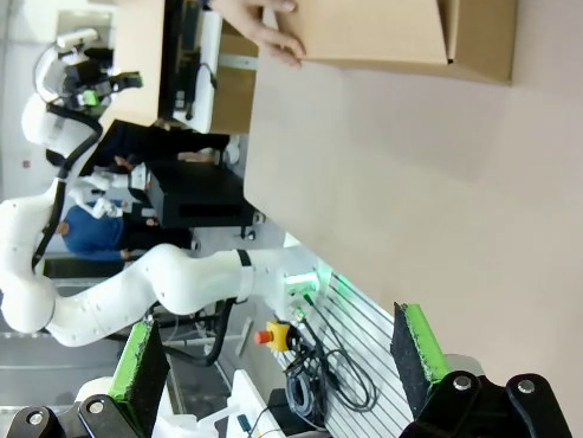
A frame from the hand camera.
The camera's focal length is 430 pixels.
Input: Of the point at 136,105 and the point at 559,20, which has the smaller depth?
Output: point at 559,20
Input: Do you think the point at 250,314 or the point at 120,109 is closer to the camera?
Output: point at 120,109
Input: In this picture, how far from the camera is the point at 461,388? (Unit: cm) Leave out the unit.
Output: 9.6
Input: What is the distance between the camera and the point at 556,336? (Unit: cm) Leave out the unit.
Output: 36.1
Input: The point at 524,422 is how far from the camera? (Unit: cm) Leave out the unit.
Output: 8.3
Input: Now find how far the point at 559,20 is from the point at 524,422. (Unit: cm) Leave out the unit.
Output: 41.9
